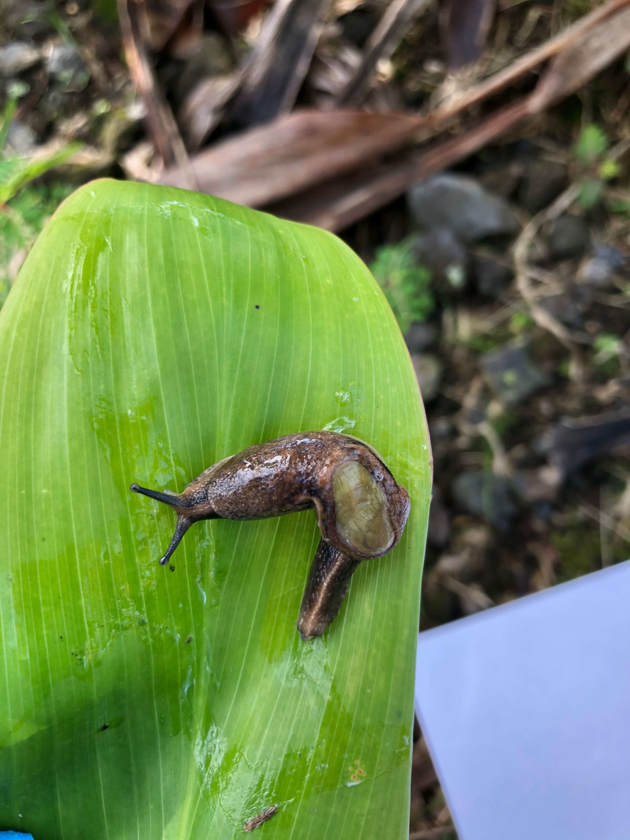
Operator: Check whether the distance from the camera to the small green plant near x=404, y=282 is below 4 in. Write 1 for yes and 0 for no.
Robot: 0
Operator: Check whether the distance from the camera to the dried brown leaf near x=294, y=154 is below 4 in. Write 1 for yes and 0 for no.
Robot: 0
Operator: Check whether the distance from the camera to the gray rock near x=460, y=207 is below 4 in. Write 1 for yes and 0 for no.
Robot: 0
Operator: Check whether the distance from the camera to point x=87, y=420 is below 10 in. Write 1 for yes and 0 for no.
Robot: 1
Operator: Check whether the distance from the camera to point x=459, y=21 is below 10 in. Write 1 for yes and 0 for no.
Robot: 1
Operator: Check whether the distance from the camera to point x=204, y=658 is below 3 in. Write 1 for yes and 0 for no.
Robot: 0
